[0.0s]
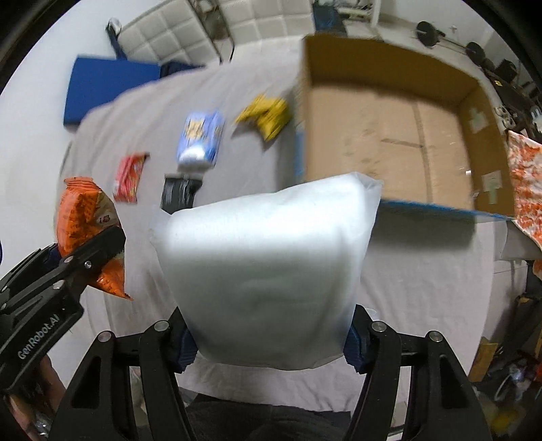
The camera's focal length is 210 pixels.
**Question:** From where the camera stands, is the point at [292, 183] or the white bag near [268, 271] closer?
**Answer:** The white bag near [268, 271].

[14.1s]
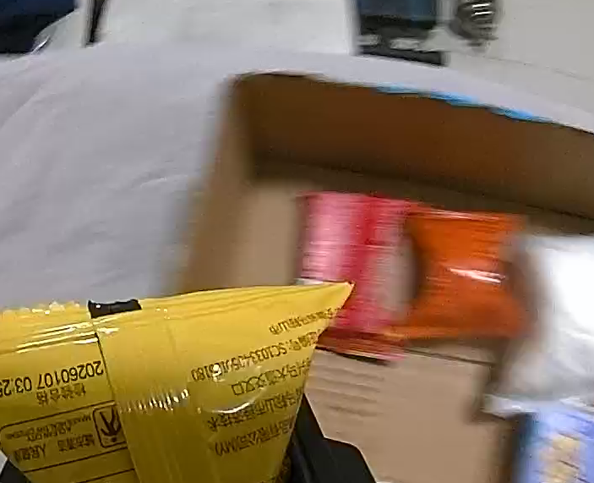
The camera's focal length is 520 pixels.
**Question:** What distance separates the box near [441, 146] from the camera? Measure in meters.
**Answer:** About 0.320 meters.

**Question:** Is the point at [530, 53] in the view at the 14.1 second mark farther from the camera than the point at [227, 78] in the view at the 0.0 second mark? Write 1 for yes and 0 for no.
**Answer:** 1

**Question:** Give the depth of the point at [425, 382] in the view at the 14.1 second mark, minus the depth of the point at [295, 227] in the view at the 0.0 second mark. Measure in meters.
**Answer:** 0.272 meters.

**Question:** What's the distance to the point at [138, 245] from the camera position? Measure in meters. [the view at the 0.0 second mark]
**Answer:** About 0.332 meters.

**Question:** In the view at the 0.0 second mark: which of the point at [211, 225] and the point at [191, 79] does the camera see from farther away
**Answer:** The point at [191, 79].

